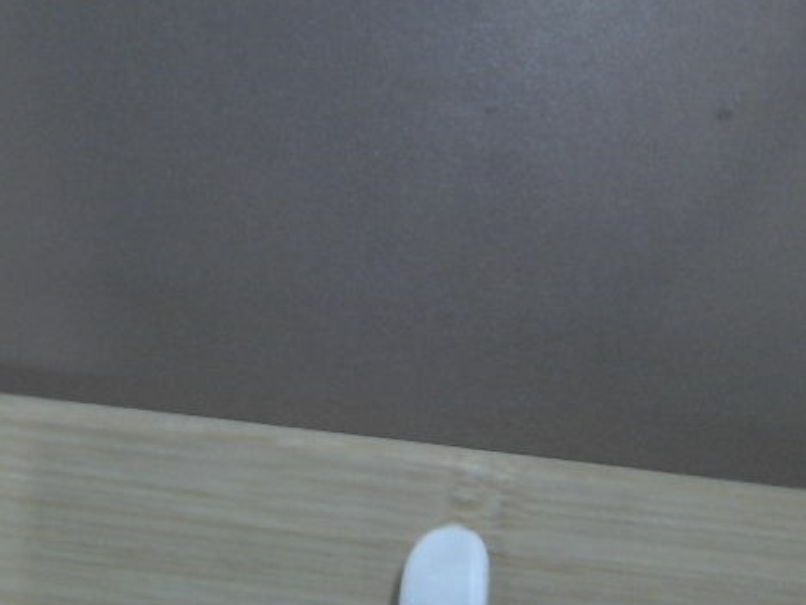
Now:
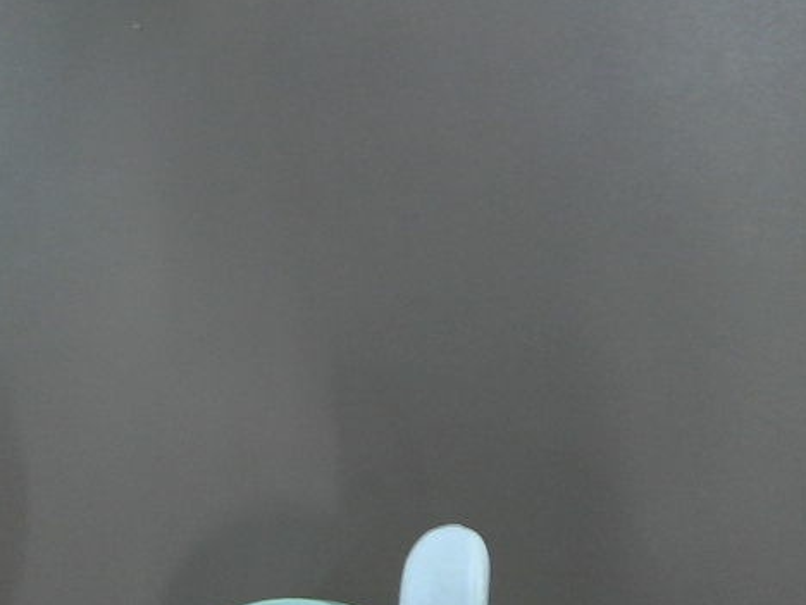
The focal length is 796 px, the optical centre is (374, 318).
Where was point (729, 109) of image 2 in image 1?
out of view
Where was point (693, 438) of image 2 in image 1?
out of view
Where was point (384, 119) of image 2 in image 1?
out of view
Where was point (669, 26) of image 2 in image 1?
out of view
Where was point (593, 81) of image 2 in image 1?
out of view
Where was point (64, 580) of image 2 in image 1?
out of view
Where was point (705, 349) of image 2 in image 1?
out of view
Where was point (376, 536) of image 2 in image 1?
out of view
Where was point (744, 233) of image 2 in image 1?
out of view
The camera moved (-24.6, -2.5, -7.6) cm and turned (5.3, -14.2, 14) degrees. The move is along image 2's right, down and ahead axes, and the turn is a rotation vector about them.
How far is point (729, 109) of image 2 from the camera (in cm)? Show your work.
Match in image 1: out of view, so can't triangulate
Depth by eye: about 31.8 cm
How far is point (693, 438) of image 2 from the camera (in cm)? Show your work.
Match in image 1: out of view, so can't triangulate
Depth by eye: about 30.7 cm
